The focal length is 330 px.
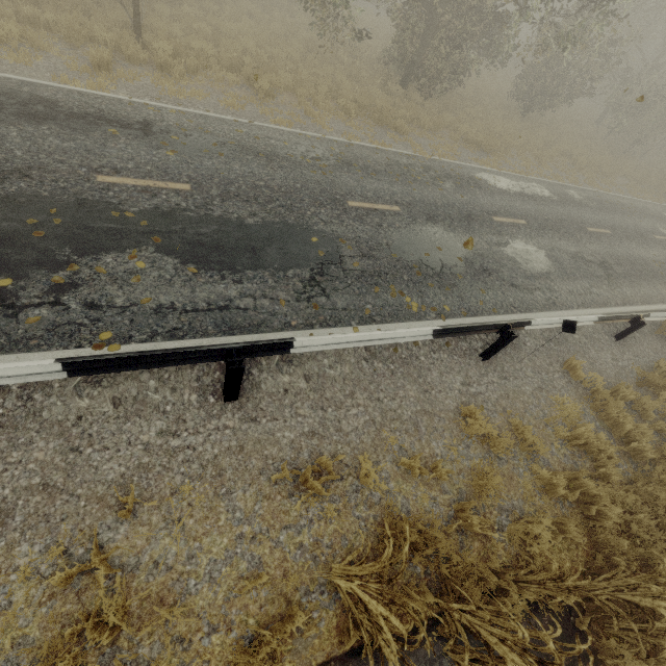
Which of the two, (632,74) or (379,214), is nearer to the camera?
(379,214)

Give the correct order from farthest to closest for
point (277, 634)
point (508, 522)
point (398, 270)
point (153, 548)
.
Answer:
1. point (398, 270)
2. point (508, 522)
3. point (153, 548)
4. point (277, 634)

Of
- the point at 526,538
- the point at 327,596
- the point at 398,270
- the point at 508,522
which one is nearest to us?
the point at 327,596

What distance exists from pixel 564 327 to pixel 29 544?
26.5 ft

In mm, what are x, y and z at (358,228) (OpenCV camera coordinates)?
(585, -2401, 7645)

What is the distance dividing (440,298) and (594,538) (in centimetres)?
475

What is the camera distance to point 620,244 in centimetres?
1260

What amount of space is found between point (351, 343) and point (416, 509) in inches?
96.8

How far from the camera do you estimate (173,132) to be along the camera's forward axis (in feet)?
25.1

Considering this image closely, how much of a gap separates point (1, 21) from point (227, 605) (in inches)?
529

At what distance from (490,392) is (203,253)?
581 centimetres

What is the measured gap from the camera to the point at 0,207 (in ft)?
16.3

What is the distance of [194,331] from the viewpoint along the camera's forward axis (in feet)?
16.0

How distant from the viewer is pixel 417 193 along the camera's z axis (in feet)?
31.8

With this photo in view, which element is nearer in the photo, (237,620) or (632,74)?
(237,620)

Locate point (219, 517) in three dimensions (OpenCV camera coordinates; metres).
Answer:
(-1.30, 2.11, 3.80)

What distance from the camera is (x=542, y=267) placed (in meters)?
9.48

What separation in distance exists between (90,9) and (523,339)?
16.0 m

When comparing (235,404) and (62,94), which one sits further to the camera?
(62,94)

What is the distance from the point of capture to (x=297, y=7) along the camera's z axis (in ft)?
62.4

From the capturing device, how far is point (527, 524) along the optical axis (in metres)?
4.63

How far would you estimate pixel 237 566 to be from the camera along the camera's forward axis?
3.59 meters

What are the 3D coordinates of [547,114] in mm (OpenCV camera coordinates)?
(15568, -15794, 24125)
